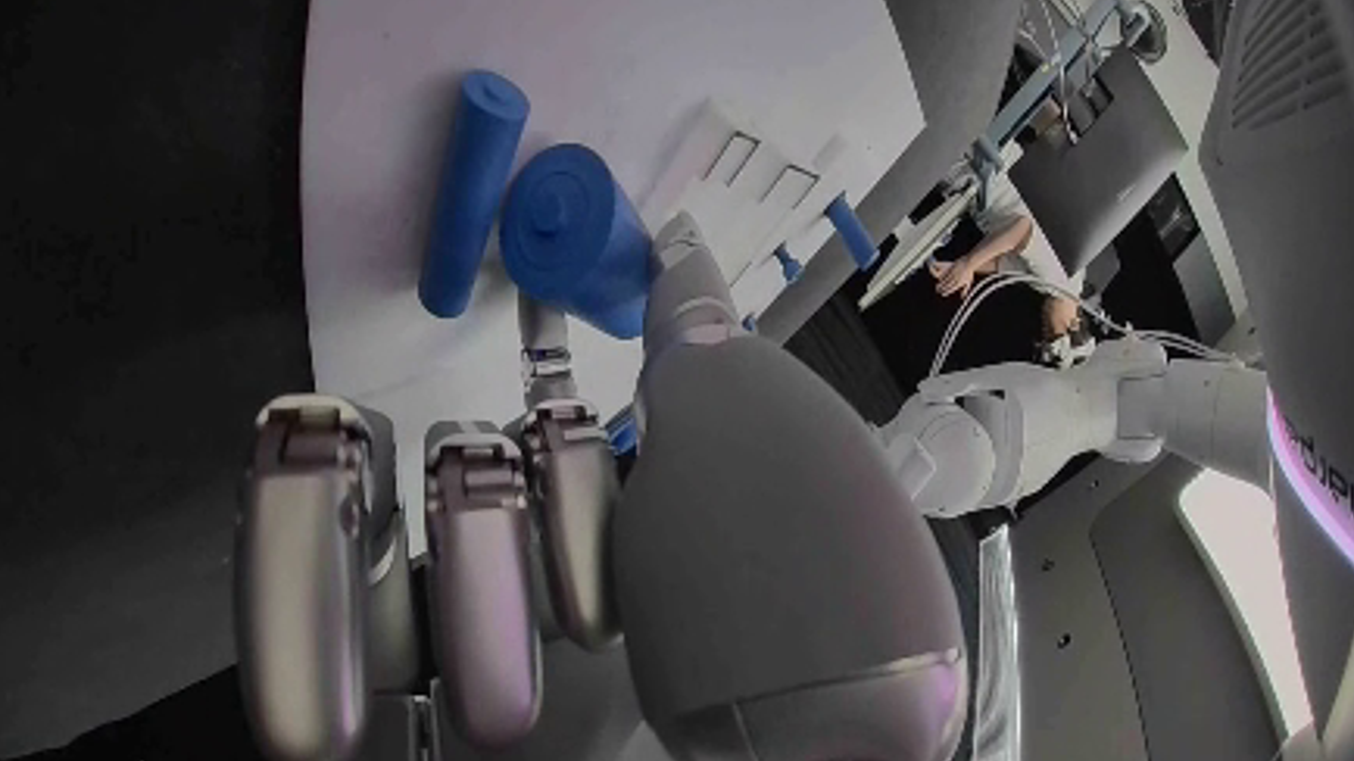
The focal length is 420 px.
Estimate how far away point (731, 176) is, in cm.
14.1
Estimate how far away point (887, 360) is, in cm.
202.7
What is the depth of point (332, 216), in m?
0.073
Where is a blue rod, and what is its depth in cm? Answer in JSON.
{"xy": [472, 191], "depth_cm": 7.5}
